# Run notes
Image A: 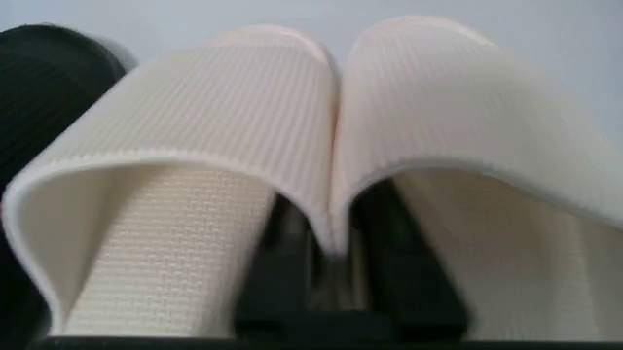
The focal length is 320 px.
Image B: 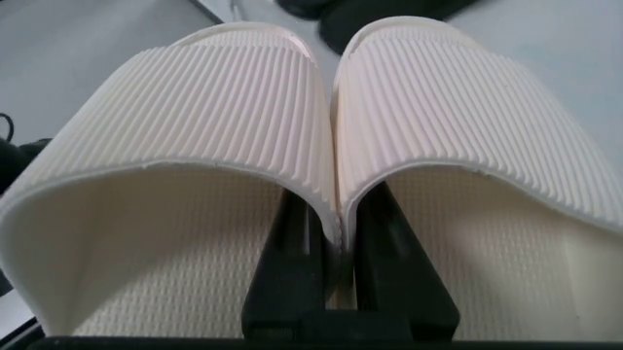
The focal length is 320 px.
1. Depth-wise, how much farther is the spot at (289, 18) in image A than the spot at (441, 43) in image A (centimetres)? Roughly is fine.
8 centimetres.
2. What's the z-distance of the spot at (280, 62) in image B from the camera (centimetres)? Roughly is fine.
13 centimetres.
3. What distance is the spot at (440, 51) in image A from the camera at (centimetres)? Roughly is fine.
15 centimetres.
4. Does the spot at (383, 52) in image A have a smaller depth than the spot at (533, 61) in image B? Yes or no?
Yes.
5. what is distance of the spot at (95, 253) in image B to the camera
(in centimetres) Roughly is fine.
12 centimetres.
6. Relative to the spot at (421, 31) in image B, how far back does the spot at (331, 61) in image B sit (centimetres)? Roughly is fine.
15 centimetres.
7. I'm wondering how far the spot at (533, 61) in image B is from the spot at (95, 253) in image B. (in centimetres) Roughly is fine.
34 centimetres.
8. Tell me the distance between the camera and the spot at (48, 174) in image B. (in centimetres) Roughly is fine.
8 centimetres.
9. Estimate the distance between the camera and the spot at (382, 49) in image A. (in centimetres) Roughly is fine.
16 centimetres.
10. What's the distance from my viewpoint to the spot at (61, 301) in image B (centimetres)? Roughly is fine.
11 centimetres.
